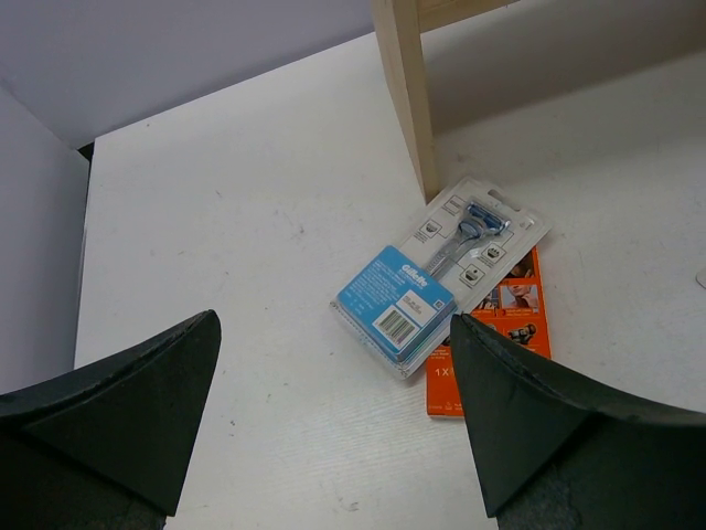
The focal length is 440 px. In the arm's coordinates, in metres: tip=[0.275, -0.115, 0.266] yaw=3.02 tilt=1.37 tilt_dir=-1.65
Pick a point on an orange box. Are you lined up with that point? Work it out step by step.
Orange box: pixel (513, 308)
Where the gripper would land, going straight down: (417, 425)
Gap right in the picture ≈ 0.088 m
Gap up in the picture ≈ 0.086 m
Picture right, in the arm's axes = (cos(yaw), sin(yaw)) = (cos(3.02), sin(3.02)) = (-0.993, 0.121)
Picture up, in the arm's axes = (-sin(yaw), cos(yaw)) = (-0.121, -0.993)
Move = gap right × picture right + gap up × picture up = 0.088 × (-0.993, 0.121) + 0.086 × (-0.121, -0.993) = (-0.098, -0.075) m
Target = tip + move = (0.275, -0.115) + (-0.098, -0.075) = (0.177, -0.190) m
Length of the move = √((-0.098)² + (-0.075)²) = 0.123 m
Lined up (within 0.02 m)? 0.123 ≥ 0.02, so no
